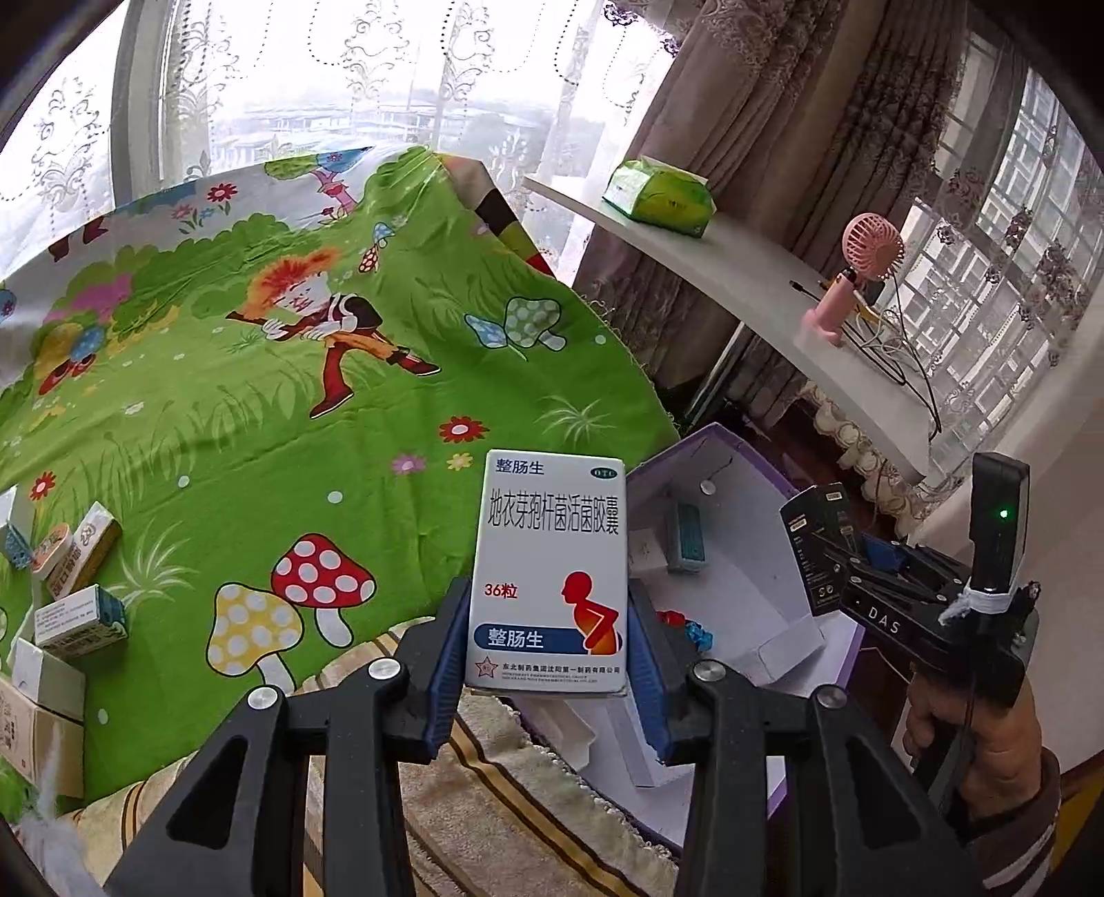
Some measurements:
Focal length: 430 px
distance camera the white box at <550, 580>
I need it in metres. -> 0.105 metres
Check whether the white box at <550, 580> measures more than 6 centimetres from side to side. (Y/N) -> N
